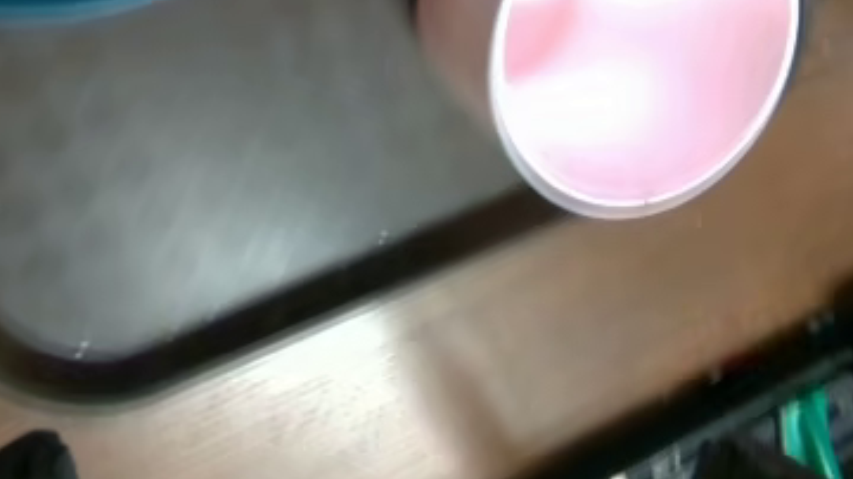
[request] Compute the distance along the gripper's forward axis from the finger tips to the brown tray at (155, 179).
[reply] 141 mm
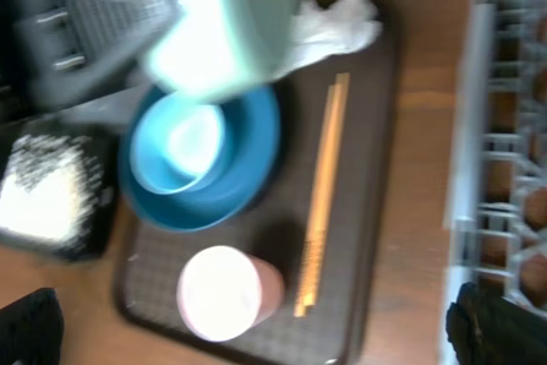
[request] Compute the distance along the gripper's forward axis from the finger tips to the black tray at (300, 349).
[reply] 203 mm
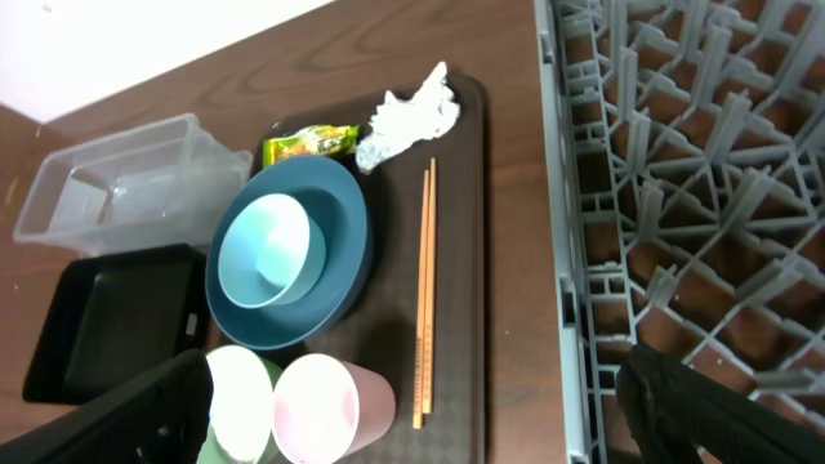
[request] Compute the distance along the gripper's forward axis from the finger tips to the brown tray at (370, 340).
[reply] 243 mm
